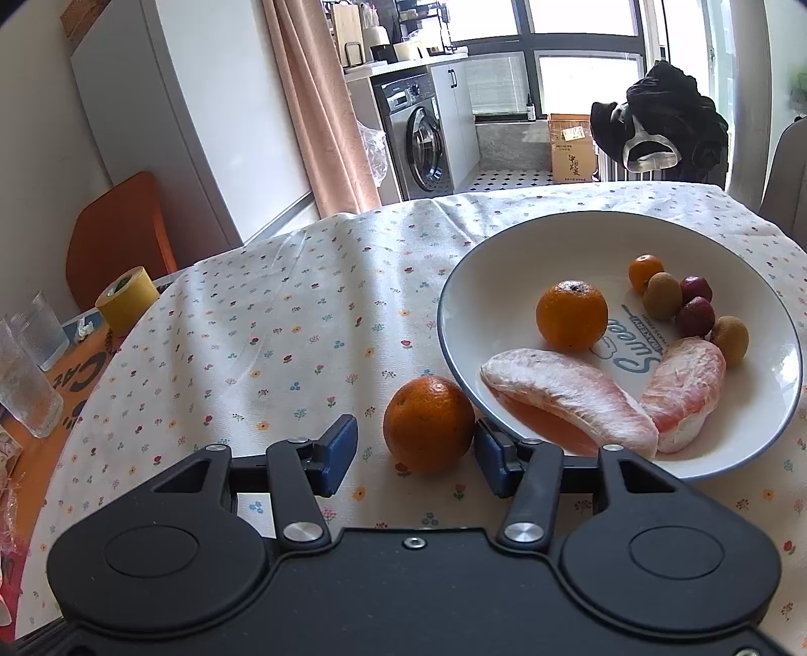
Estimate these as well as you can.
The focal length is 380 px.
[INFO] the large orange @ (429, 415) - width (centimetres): 4.0
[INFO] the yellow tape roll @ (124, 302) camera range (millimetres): 333
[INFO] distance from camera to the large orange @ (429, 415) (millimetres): 149
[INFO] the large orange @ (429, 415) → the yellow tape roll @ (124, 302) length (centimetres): 38.8
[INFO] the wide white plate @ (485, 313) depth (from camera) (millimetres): 209
